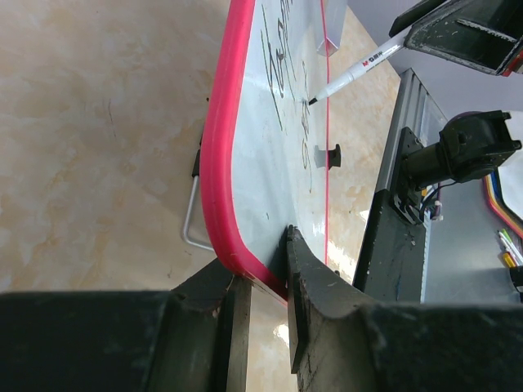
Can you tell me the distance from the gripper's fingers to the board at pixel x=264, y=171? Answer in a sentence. The separation between the fingertips and the board at pixel x=264, y=171 measures 5.3 centimetres.
